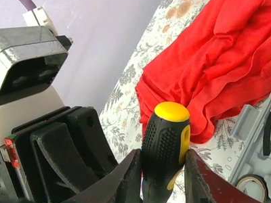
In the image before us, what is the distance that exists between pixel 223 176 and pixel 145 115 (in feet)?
0.640

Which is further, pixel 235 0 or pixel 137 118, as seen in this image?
pixel 137 118

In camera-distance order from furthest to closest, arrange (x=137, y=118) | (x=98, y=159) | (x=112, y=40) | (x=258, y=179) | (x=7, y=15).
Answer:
(x=112, y=40)
(x=7, y=15)
(x=137, y=118)
(x=258, y=179)
(x=98, y=159)

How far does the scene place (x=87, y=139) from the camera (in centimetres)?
18.6

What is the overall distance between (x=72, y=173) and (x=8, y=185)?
0.044m

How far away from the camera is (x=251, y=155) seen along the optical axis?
0.295 metres

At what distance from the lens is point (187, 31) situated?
0.471 m

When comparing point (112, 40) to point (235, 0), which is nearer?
point (235, 0)

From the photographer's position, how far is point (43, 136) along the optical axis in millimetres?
162

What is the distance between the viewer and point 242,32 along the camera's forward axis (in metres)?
0.365

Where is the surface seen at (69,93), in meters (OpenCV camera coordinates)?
(-0.165, -0.020, 0.694)

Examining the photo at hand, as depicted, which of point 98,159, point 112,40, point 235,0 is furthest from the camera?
point 112,40

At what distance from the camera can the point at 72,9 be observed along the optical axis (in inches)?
24.80

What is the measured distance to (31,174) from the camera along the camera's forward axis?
0.551 feet

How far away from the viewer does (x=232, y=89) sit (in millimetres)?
329

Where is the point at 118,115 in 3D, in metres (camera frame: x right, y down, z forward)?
(-0.038, 0.033, 0.617)

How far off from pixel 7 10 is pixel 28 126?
493 mm

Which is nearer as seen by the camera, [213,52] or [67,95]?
[213,52]

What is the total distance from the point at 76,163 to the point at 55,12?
522 millimetres

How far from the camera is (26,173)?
0.544ft

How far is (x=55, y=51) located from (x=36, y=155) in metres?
0.064

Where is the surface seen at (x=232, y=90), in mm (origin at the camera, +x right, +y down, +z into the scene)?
(123, -14, 329)

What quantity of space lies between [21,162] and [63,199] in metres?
0.038
